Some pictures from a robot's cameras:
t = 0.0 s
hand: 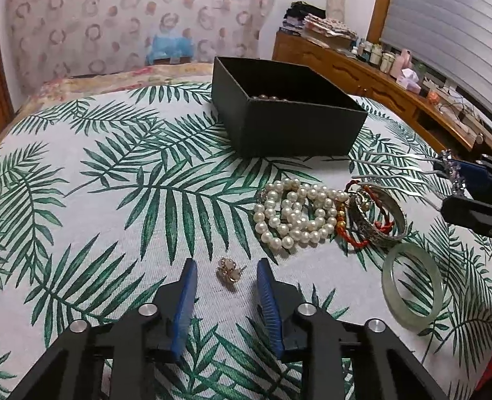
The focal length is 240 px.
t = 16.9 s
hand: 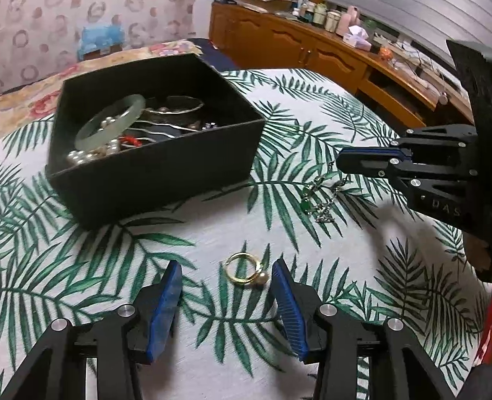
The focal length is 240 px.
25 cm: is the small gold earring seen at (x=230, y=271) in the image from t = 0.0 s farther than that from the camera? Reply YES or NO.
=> NO
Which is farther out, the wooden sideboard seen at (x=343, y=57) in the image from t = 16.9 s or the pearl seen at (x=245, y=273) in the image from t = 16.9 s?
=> Looks like the wooden sideboard.
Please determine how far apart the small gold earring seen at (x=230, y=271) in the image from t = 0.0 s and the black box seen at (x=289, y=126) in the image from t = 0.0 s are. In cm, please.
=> It comes to 13 cm.
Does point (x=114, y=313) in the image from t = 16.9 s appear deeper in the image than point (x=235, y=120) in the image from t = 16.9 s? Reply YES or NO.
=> NO
